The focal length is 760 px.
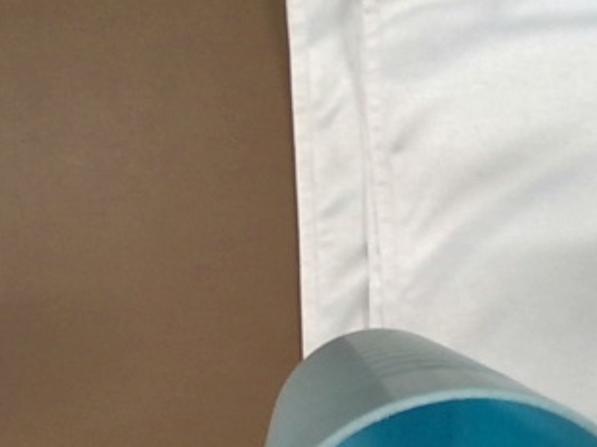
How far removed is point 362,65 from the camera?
457 millimetres

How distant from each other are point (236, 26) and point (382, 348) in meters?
0.32

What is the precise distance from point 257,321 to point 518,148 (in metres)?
0.19

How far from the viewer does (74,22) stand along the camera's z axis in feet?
1.50

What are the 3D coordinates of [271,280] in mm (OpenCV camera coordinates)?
(-17, 36, 470)

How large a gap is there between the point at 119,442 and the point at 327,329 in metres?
0.15

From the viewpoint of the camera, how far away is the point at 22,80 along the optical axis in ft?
1.51

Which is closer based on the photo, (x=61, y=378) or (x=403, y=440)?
(x=403, y=440)

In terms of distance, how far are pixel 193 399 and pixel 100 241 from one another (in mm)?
115

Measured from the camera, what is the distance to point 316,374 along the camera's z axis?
18.3cm

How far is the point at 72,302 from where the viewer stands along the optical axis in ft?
1.54

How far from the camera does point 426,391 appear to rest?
130 mm

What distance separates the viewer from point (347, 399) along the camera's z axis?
0.14 meters

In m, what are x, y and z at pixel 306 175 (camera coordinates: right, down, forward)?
(0.005, -0.029, 0.464)

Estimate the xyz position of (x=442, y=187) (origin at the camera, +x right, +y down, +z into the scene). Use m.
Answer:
(0.088, -0.022, 0.464)

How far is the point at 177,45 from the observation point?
0.46 m

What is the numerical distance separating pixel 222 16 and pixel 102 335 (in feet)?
0.69

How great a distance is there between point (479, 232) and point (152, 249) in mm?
203

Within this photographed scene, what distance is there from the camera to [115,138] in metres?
0.46
